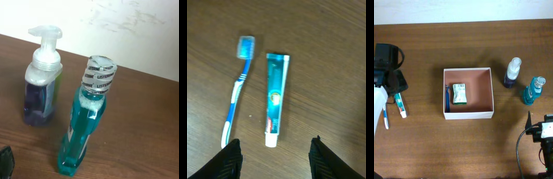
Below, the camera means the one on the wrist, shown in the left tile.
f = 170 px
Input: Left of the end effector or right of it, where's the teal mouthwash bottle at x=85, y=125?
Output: To line up with the teal mouthwash bottle at x=85, y=125, the gripper must shift left.
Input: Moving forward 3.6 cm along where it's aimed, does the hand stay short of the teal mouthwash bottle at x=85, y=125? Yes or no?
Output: yes
